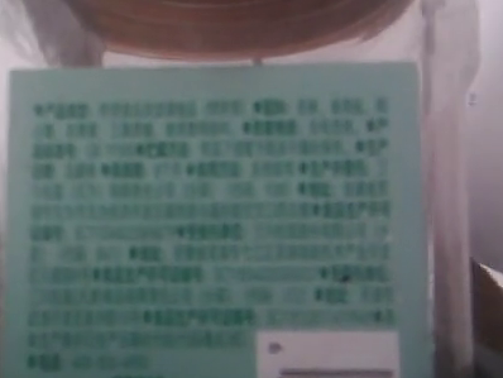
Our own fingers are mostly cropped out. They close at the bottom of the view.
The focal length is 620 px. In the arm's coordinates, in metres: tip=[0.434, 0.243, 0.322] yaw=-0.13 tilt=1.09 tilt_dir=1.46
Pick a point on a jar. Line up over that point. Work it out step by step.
Jar: pixel (212, 182)
Going straight down, the gripper lands at: (195, 371)
Error right in the image ≈ 0.003 m
Error up in the image ≈ -0.007 m, ignoring height (the point only appears above the landing spot because of the viewpoint)
Image right, in the arm's axes = (cos(yaw), sin(yaw)) = (cos(-0.13), sin(-0.13)) = (0.992, -0.130)
Image up, in the arm's axes = (-sin(yaw), cos(yaw)) = (0.130, 0.992)
Move = error right × image right + error up × image up = 0.003 × (0.992, -0.130) + (-0.007) × (0.130, 0.992) = (0.002, -0.007) m
New position = tip + move = (0.434, 0.243) + (0.002, -0.007) = (0.436, 0.236) m
Distance to move = √(0.002² + (-0.007)²) = 0.007 m
Already lined up (within 0.02 m)? 0.007 < 0.02, so yes
